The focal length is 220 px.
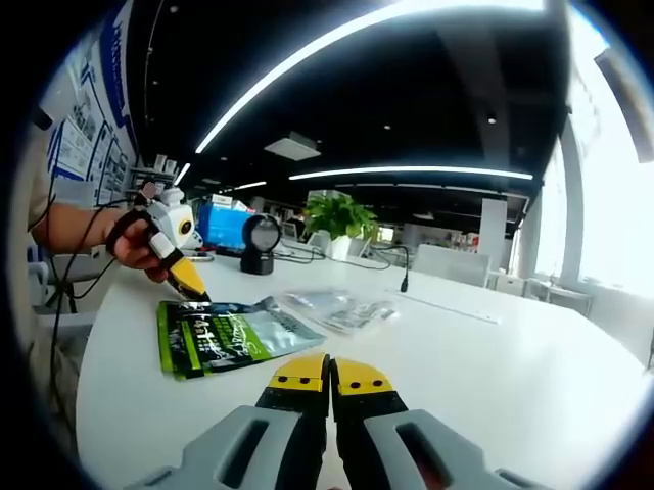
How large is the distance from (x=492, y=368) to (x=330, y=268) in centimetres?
57.9

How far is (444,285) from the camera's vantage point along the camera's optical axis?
2.439 ft

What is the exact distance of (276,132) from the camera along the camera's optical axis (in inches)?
142.07

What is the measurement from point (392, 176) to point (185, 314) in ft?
16.89

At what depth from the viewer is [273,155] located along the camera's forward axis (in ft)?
15.08

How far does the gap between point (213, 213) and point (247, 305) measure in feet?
1.89

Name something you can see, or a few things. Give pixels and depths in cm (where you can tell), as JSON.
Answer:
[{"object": "black cable", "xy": [404, 281]}, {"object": "white table", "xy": [491, 357], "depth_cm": 20.6}, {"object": "stand", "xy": [254, 253], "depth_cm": 46.0}, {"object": "potted plant", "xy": [337, 219], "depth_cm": 96.6}]

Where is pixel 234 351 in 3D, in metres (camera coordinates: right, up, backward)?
(-0.090, -0.086, -0.157)

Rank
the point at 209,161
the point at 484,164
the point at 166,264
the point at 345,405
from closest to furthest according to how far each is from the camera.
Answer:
the point at 345,405 < the point at 166,264 < the point at 484,164 < the point at 209,161

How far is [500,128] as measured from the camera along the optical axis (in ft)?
6.44

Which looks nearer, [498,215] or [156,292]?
[156,292]

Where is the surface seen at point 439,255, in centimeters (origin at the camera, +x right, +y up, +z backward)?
(55.9, -2.0, -111.7)

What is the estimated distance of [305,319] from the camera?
0.28 m

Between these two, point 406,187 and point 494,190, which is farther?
point 406,187

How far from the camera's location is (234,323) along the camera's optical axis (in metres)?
0.20

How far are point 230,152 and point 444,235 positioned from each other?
5.83 m

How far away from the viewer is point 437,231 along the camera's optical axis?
5.09 m

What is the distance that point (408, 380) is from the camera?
168mm
